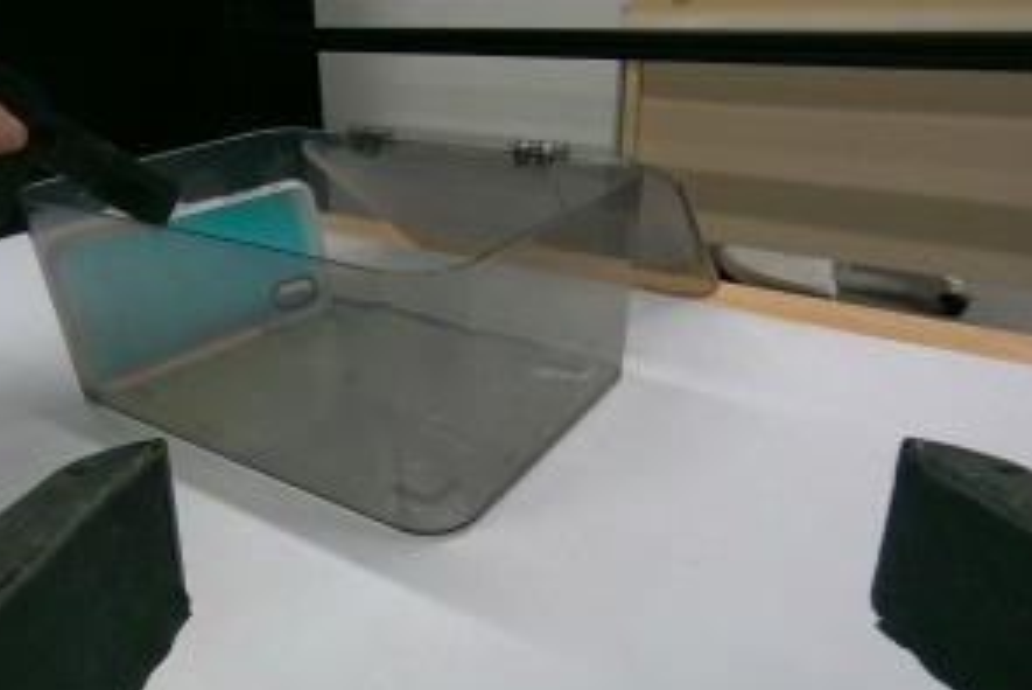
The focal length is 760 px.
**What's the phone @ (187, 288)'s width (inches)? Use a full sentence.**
A grasp on the phone @ (187, 288) requires a jaw opening of about 1.8 inches.

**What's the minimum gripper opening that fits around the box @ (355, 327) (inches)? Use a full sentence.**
In reality, the box @ (355, 327) is 9.8 inches wide.

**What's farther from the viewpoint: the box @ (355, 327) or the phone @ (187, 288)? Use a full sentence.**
Checking the box @ (355, 327) against the phone @ (187, 288), the farther from the camera turns out to be the phone.

